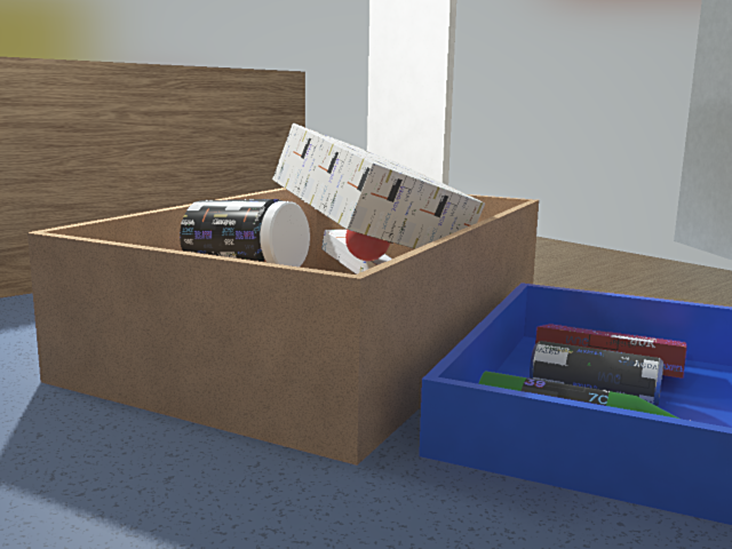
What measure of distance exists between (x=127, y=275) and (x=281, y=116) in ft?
2.806

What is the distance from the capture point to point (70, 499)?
591 mm

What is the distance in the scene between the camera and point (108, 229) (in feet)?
2.881

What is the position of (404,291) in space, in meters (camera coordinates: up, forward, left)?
(-0.016, 0.703, -0.036)

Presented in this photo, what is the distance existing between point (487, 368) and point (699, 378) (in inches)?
10.16

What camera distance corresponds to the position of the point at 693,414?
76.9cm

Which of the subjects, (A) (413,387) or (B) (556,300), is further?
(B) (556,300)

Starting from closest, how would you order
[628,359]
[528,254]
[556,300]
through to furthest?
[628,359], [556,300], [528,254]

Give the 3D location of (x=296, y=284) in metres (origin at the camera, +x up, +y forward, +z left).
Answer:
(-0.008, 0.646, 0.060)

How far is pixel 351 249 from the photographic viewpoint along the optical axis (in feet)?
3.629

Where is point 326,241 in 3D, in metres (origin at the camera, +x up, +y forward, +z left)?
(0.055, 1.242, 0.066)

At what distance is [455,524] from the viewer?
0.567 meters

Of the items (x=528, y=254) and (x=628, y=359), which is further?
(x=528, y=254)

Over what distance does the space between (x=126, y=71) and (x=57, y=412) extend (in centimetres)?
73.9

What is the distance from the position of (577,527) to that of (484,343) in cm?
27.3

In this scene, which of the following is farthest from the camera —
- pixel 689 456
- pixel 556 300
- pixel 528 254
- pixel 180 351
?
pixel 528 254

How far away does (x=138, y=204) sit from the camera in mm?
1352

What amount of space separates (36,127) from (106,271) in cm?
58.8

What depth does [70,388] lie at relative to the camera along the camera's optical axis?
808mm

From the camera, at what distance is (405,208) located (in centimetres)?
90.0

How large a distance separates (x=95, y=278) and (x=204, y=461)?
0.762ft

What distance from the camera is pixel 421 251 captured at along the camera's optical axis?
28.90 inches

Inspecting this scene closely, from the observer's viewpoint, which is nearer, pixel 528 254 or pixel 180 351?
pixel 180 351
